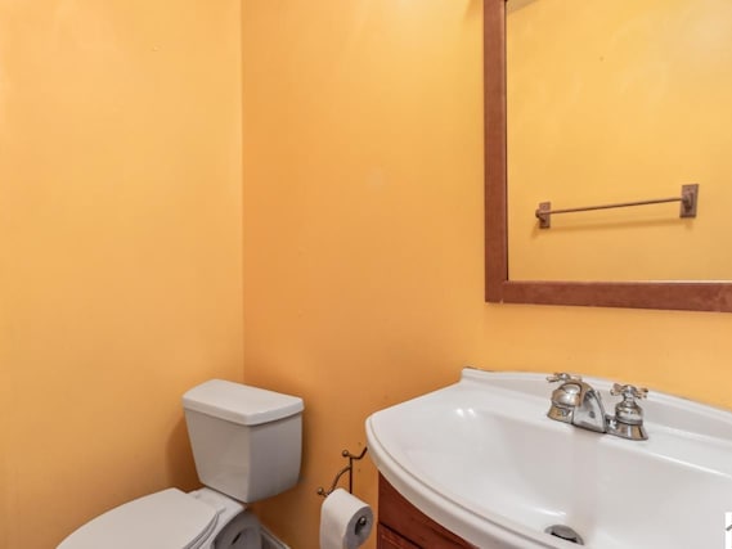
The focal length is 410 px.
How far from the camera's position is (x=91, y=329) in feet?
4.47

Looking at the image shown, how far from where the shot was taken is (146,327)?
1475 millimetres

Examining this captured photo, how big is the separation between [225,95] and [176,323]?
36.4 inches

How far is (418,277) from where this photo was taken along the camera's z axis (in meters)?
1.10

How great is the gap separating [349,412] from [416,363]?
12.7 inches

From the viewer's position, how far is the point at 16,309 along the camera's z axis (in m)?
1.22

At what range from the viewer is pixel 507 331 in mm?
937

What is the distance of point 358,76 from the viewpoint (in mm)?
1243

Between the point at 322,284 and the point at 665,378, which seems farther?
the point at 322,284

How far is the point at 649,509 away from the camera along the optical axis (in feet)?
2.05

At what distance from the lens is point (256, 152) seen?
5.35 ft

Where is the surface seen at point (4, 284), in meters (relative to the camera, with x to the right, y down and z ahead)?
(-1.07, 0.03, 1.20)

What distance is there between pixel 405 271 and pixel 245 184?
0.91 meters

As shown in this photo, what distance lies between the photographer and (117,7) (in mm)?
1396

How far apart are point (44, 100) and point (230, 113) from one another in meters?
0.62

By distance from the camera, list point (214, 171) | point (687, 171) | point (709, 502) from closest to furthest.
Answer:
point (709, 502) < point (687, 171) < point (214, 171)

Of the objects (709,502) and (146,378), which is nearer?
(709,502)

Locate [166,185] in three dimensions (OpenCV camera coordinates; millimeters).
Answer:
(-738, -328, 1517)

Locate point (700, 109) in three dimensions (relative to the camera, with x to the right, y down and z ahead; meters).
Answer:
(0.58, -0.29, 0.73)

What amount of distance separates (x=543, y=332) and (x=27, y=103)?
1579mm

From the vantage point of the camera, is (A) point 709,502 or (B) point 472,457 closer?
(A) point 709,502

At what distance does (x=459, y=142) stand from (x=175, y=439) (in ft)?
4.76

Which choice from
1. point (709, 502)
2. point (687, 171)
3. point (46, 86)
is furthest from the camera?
point (46, 86)
